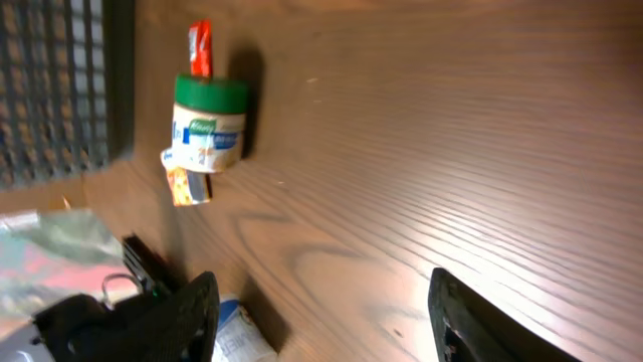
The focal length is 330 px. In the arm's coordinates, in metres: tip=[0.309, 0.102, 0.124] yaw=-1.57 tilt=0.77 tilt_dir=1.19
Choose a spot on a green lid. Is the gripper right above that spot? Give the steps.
Green lid: pixel (213, 96)
Spot straight below the gripper: (472, 210)
Gap right in the image ≈ -0.205 m
Gap up in the image ≈ 0.074 m
Image right, in the arm's axes = (cos(yaw), sin(yaw)) = (cos(-1.57), sin(-1.57)) = (0.001, -1.000)
Image up, in the arm's axes = (-sin(yaw), cos(yaw)) = (1.000, 0.001)
Move = gap right × image right + gap up × image up = -0.205 × (0.001, -1.000) + 0.074 × (1.000, 0.001) = (0.074, 0.205) m
New position = tip + move = (0.309, 0.102) + (0.074, 0.205) = (0.383, 0.307) m
Distance to move = √(0.074² + 0.205²) = 0.218 m
Lined up (within 0.02 m)? 0.218 ≥ 0.02, so no
